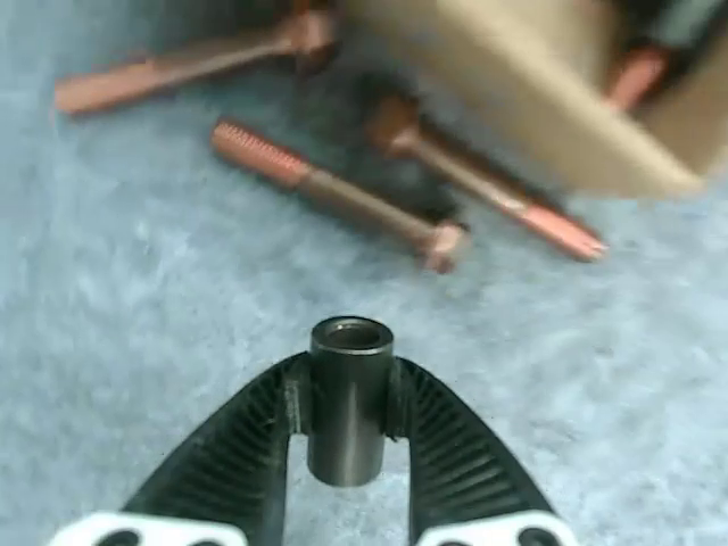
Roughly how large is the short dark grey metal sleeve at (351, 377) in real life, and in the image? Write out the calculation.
Real span ≈ 3.9 cm
Edges: (350, 486), (352, 318)
Span in pixels = √((352 − 350)² + (486 − 318)²) = 168 px
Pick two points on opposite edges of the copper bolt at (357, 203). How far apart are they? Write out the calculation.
Real span ≈ 7.2 cm
Edges: (213, 131), (459, 254)
Span in pixels = √((459 − 213)² + (254 − 131)²) = 275 px
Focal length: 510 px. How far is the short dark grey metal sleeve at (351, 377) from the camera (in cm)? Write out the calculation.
Depth = focal length × real span ÷ span in pixels = 510 × 3.9 ÷ 168 = 11.8 cm
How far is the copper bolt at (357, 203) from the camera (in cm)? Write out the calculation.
Depth = focal length × real span ÷ span in pixels = 510 × 7.2 ÷ 275 = 13.4 cm
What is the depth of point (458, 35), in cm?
9.6
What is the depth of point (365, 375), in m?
0.11
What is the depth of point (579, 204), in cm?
14.6
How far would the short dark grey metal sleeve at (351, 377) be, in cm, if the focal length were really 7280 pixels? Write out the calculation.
Depth = focal length × real span ÷ span in pixels = 7280 × 3.9 ÷ 168 = 169.0 cm
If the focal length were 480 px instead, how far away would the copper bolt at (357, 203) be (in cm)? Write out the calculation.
Depth = focal length × real span ÷ span in pixels = 480 × 7.2 ÷ 275 = 12.6 cm
